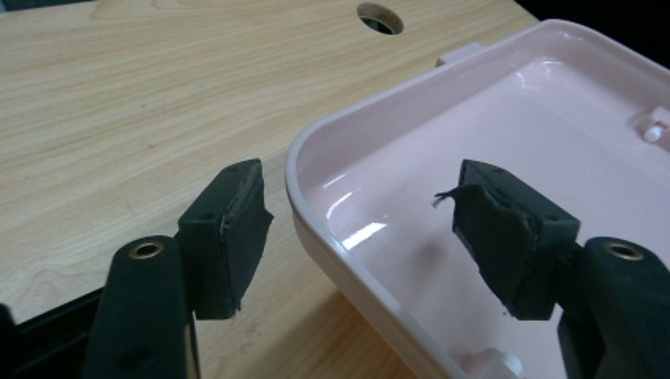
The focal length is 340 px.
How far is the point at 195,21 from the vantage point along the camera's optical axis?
25.4 centimetres

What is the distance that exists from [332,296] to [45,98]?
19.0 cm

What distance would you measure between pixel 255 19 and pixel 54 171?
184mm

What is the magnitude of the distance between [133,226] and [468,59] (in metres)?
0.18

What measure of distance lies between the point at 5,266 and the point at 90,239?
0.03 meters

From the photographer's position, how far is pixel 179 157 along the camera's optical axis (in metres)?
0.19

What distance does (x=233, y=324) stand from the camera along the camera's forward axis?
0.518 ft

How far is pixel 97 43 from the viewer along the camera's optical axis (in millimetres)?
217

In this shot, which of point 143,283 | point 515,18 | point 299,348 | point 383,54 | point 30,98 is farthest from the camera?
point 515,18

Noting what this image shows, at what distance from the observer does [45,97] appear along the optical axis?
0.19 m

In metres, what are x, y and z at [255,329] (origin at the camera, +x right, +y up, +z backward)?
(-0.037, -0.065, -0.160)

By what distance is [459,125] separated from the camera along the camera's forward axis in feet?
0.62

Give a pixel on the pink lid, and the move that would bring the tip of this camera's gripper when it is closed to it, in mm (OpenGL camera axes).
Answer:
[506, 135], offset (87, 33, -82)

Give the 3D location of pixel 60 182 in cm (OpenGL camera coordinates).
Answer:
(-13.5, 0.4, -16.7)

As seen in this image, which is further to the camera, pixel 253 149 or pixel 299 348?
pixel 253 149

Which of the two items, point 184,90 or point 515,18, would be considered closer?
point 184,90

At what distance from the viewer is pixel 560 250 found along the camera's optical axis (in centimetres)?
7.4

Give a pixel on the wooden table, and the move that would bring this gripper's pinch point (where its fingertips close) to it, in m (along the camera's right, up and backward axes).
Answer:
(143, 101), offset (-0.125, 0.055, -0.093)

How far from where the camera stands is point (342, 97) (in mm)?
259
